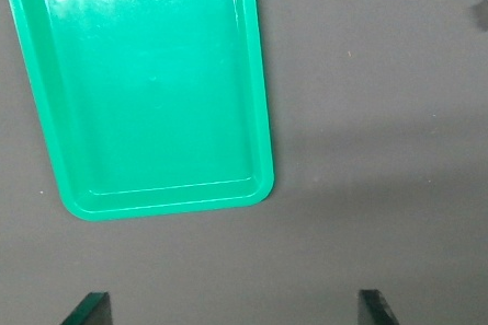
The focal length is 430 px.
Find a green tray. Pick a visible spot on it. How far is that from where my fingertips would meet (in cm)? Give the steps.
Where the fingertips would meet: pixel (236, 319), depth ≈ 16.4 cm
Green tray: pixel (134, 9), depth ≈ 49.1 cm
Ahead = object depth - fingertip depth = 49.1 - 16.4 = 32.7 cm
Right of the fingertips ≈ -13.9 cm
Down from the fingertips ≈ -23.6 cm
Straight-line distance = √(ahead² + right² + down²) = √(32.7² + (-13.9)² + (-23.6)²) = 42.7 cm
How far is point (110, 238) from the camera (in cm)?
57.8
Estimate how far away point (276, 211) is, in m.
0.57
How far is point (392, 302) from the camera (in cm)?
61.2
